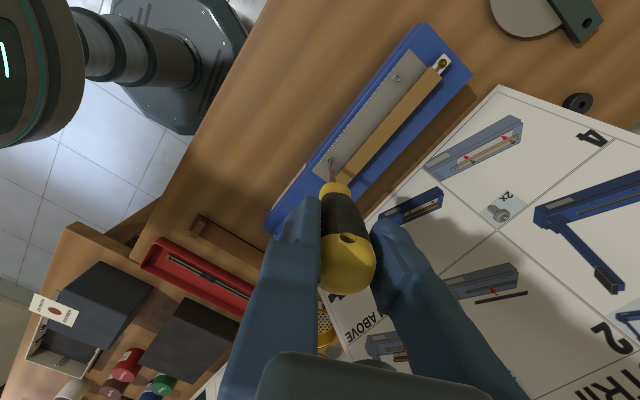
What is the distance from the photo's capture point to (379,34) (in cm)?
30.1

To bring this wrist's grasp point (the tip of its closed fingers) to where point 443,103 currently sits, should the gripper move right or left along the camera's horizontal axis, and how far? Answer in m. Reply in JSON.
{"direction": "right", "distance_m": 0.150}

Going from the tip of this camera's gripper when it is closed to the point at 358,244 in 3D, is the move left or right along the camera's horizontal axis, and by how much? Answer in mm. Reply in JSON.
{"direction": "right", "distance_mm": 22}

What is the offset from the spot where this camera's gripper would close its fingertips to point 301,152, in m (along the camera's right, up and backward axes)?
(-0.025, 0.086, -0.215)

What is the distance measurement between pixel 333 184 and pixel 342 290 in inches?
3.69

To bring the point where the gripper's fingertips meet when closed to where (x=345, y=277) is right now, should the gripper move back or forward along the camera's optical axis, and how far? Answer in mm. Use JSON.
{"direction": "back", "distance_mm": 40}

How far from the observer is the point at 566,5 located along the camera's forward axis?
0.906 ft

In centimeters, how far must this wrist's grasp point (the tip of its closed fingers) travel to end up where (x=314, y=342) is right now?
9.4

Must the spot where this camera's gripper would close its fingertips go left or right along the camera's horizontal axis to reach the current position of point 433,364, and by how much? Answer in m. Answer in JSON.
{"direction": "right", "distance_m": 0.043}

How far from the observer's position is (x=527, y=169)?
0.892 feet

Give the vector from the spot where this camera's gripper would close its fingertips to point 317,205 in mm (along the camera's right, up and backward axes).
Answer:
(2, 10, 18)

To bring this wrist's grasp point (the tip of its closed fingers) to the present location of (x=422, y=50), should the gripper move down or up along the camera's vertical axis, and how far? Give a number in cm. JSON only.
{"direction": "up", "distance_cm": 17.6}

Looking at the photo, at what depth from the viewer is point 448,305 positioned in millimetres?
93

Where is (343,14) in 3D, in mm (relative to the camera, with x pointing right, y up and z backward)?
(29, 229, -292)

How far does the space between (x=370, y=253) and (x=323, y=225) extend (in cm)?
3.0

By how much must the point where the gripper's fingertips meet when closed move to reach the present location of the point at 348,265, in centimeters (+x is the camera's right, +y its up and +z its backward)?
(1.6, -1.7, 4.2)

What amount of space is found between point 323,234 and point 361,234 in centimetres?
2.0

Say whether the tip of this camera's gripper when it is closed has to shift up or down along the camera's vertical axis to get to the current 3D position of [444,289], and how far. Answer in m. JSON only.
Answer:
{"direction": "down", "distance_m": 0.024}

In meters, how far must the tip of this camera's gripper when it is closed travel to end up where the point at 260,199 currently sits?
0.267

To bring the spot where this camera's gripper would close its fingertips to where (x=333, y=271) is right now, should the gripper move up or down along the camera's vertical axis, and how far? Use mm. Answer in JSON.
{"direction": "down", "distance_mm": 20}
